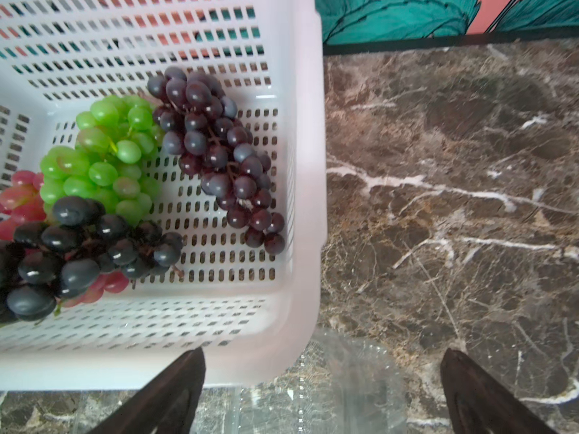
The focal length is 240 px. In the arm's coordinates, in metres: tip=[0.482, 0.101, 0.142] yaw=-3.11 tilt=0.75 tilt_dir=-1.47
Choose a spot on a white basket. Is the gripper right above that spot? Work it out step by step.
White basket: pixel (62, 53)
Going straight down, the gripper lands at: (331, 326)
Error right in the picture ≈ -0.243 m
Error up in the picture ≈ 0.222 m
Picture right, in the arm's axes = (cos(yaw), sin(yaw)) = (cos(-3.11), sin(-3.11)) = (-1.000, -0.032)
Picture up, in the arm's axes = (-sin(yaw), cos(yaw)) = (0.032, -1.000)
Move = error right * picture right + error up * picture up = -0.243 * (-1.000, -0.032) + 0.222 * (0.032, -1.000) = (0.250, -0.214) m
Target = tip + move = (0.482, 0.101) + (0.250, -0.214) = (0.732, -0.113) m
Distance to move = sqrt(0.250^2 + (-0.214)^2) = 0.329 m
Lined up (within 0.02 m)? 0.329 >= 0.02, so no
